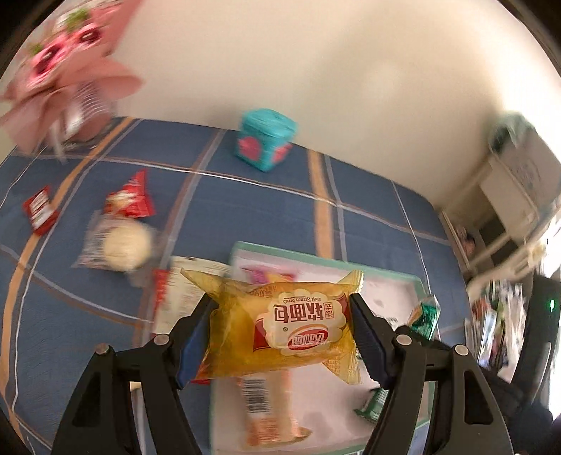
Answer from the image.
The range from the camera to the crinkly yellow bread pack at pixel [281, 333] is 0.09 m.
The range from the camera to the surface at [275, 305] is 0.09 m.
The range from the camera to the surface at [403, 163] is 0.49 m.
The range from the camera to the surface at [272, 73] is 0.34 m.
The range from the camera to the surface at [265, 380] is 0.15 m.
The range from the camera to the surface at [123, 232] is 0.18 m.
